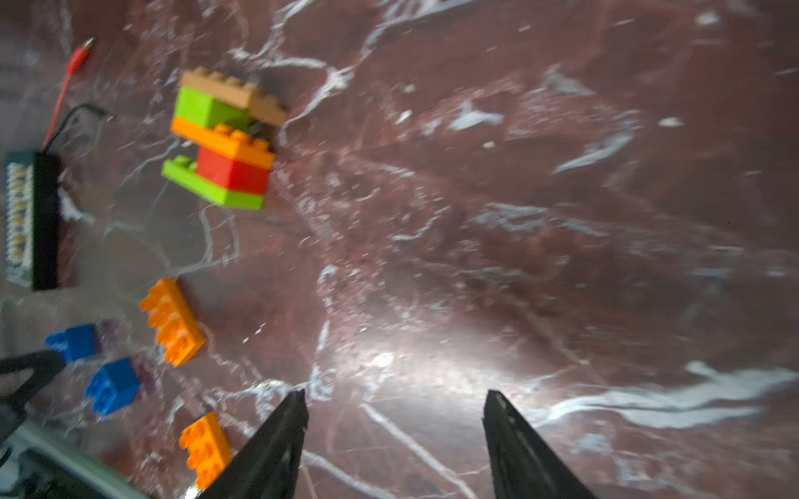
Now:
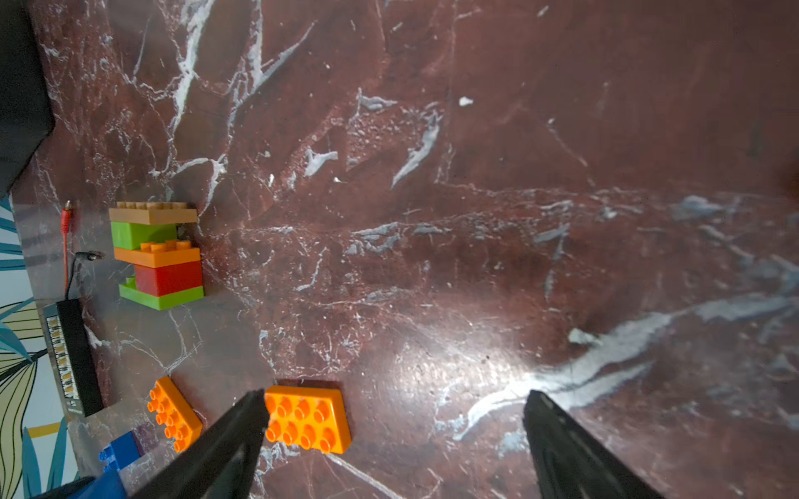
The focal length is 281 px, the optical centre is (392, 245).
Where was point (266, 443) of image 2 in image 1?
[289, 380]
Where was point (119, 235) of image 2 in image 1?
[187, 106]
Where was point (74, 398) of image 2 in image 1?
[22, 267]
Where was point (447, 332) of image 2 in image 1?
[560, 327]
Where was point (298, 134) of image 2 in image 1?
[459, 82]
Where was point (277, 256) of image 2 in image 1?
[380, 197]
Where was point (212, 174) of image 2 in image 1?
[324, 84]
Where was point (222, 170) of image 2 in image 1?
[340, 84]
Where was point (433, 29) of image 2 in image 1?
[663, 41]
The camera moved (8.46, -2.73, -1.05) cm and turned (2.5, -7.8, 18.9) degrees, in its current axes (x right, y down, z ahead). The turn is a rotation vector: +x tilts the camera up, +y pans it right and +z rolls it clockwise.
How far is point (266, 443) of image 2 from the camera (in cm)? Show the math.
Match in image 1: (289, 380)
Lens distortion: small, but non-square pixels can throw off triangulation
Estimated depth ~ 21.6 cm
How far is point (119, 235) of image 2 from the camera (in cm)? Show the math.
Match in image 1: (187, 106)
Lens distortion: small, but non-square pixels can throw off triangulation
Estimated depth ~ 21.9 cm
